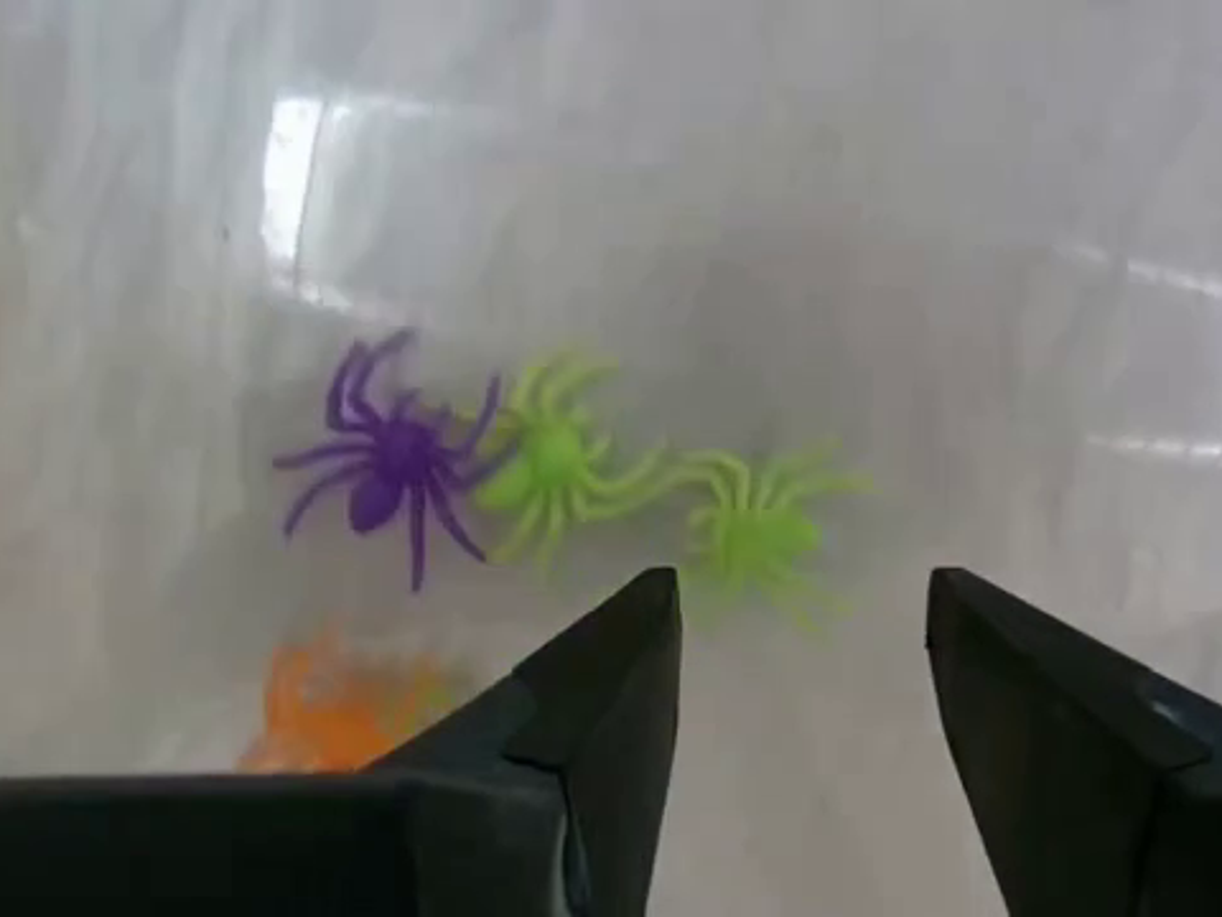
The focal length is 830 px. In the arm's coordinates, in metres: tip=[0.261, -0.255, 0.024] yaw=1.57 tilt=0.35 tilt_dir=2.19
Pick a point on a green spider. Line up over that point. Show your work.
Green spider: at (757, 533)
Spot straight below the gripper: (775, 585)
Gap right in the image ≈ -0.003 m
Gap up in the image ≈ 0.008 m
Image right, in the arm's axes = (cos(yaw), sin(yaw)) = (cos(1.57), sin(1.57)) = (0.001, 1.000)
Image up, in the arm's axes = (-sin(yaw), cos(yaw)) = (-1.000, 0.001)
Move = gap right × image right + gap up × image up = -0.003 × (0.001, 1.000) + 0.008 × (-1.000, 0.001) = (-0.008, -0.003) m
New position = tip + move = (0.261, -0.255) + (-0.008, -0.003) = (0.253, -0.258) m
Length of the move = √((-0.008)² + (-0.003)²) = 0.009 m
Lined up to begin with (within 0.02 m)? 0.009 < 0.02, so yes
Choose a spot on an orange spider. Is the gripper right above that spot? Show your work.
Orange spider: at (350, 704)
Spot straight below the gripper: (775, 585)
Gap right in the image ≈ -0.059 m
Gap up in the image ≈ -0.011 m
Image right, in the arm's axes = (cos(yaw), sin(yaw)) = (cos(1.57), sin(1.57)) = (0.001, 1.000)
Image up, in the arm's axes = (-sin(yaw), cos(yaw)) = (-1.000, 0.001)
Move = gap right × image right + gap up × image up = -0.059 × (0.001, 1.000) + (-0.011) × (-1.000, 0.001) = (0.011, -0.059) m
New position = tip + move = (0.261, -0.255) + (0.011, -0.059) = (0.272, -0.314) m
Length of the move = √(0.011² + (-0.059)²) = 0.060 m
Lined up (within 0.02 m)? 0.060 ≥ 0.02, so no
